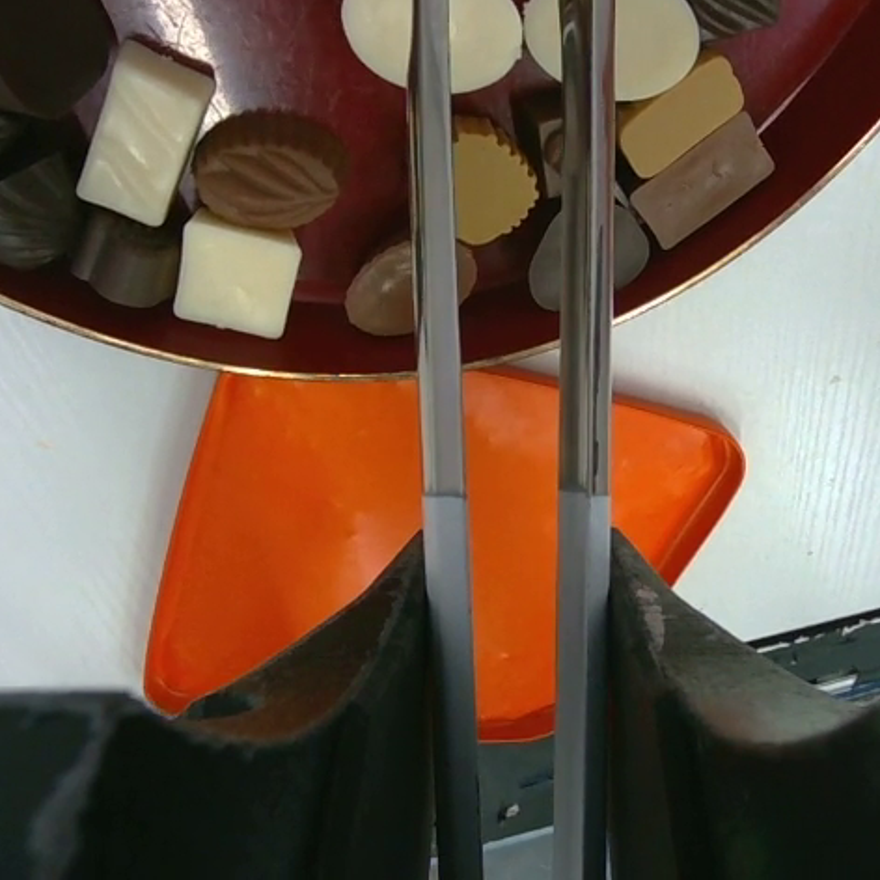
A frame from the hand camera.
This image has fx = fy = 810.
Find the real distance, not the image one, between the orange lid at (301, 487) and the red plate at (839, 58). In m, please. roughly 0.202 m
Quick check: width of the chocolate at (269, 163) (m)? roughly 0.035 m
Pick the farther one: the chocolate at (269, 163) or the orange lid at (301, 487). the orange lid
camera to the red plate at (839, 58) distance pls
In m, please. roughly 0.209 m
